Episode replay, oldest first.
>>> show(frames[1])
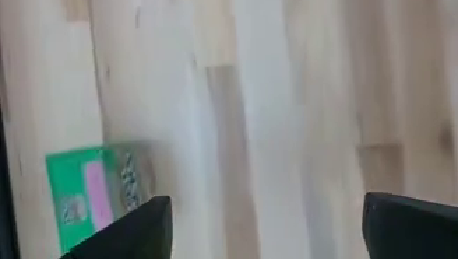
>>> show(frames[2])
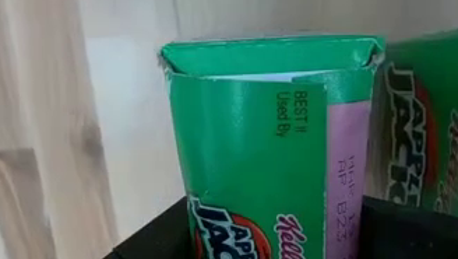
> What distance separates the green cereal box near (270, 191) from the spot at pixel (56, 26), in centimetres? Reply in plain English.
Best guess: 22.9 centimetres.
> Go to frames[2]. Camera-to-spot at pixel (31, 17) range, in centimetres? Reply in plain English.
Estimated at 26.5 centimetres.
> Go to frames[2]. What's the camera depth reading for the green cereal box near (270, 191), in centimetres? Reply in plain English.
It's about 7.7 centimetres away.
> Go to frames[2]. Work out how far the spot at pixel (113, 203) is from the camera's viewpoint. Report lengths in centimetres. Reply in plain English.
Close to 28.2 centimetres.
